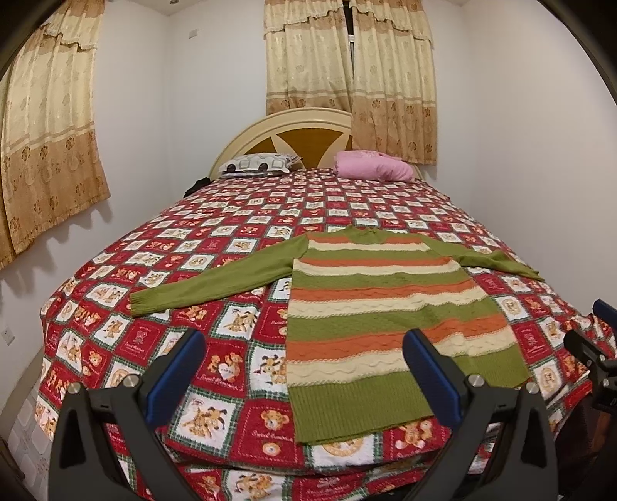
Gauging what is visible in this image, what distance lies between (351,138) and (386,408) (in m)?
1.984

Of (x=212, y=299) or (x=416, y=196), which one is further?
(x=416, y=196)

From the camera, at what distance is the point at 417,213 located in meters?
0.881

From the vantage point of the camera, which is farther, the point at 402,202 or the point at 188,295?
the point at 402,202

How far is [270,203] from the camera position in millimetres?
1027

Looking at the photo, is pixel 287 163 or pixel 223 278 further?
pixel 287 163

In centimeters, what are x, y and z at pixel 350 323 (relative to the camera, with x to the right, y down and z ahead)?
(7.8, 9.7, 35.9)

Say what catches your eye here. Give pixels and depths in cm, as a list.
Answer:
- grey-white pillow [255, 166]: 164.8 cm
- red patchwork quilt [231, 231]: 72.6 cm
- small knitted sweater [386, 308]: 38.0 cm
- curved headboard [305, 131]: 178.6 cm
- pink pillow [370, 170]: 142.0 cm

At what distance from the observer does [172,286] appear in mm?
467

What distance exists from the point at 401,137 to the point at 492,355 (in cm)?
192.6

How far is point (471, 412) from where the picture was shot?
0.160ft

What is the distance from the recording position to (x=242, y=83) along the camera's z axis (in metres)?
1.645

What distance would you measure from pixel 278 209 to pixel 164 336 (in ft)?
2.299

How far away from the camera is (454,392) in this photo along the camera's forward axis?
0.200ft

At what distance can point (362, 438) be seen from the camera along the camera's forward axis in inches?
8.42

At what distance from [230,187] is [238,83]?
118.0cm

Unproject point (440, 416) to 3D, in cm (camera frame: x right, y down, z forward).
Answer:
(5.4, 5.9, 6.4)

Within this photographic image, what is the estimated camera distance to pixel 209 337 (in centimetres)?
35.6
